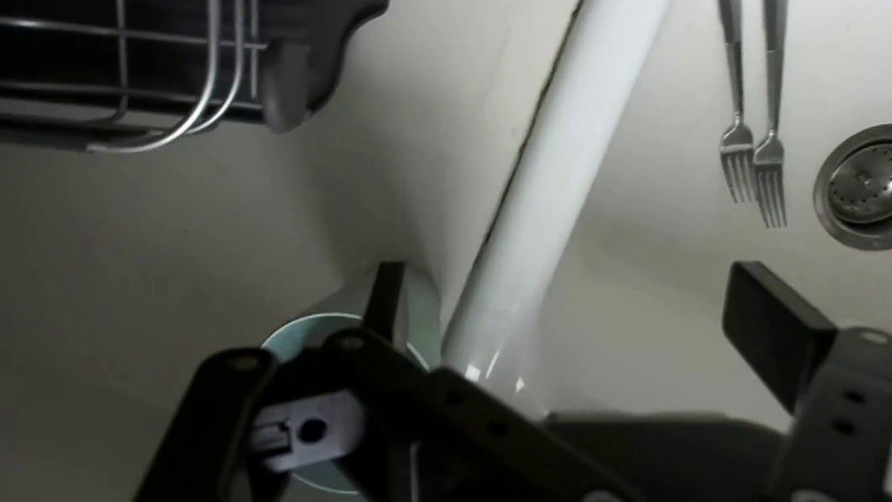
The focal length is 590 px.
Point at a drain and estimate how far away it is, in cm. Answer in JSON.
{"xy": [877, 182], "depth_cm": 53.2}
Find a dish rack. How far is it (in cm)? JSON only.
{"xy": [121, 23], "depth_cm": 31.3}
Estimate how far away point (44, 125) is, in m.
0.26
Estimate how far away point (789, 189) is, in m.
0.54
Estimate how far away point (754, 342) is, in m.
0.15
